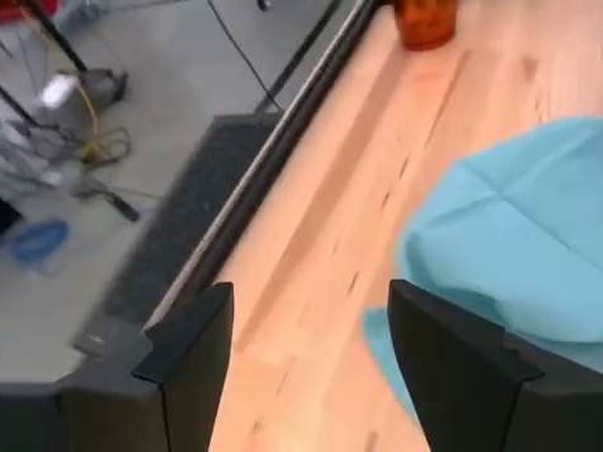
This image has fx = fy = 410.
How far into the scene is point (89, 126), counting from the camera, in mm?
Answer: 2451 millimetres
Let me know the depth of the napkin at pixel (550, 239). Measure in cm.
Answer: 26.7 centimetres
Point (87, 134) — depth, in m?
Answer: 2.384 metres
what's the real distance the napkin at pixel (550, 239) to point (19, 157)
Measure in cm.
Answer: 263.0 centimetres
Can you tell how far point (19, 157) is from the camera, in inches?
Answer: 86.1 inches
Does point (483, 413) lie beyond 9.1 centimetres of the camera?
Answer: no
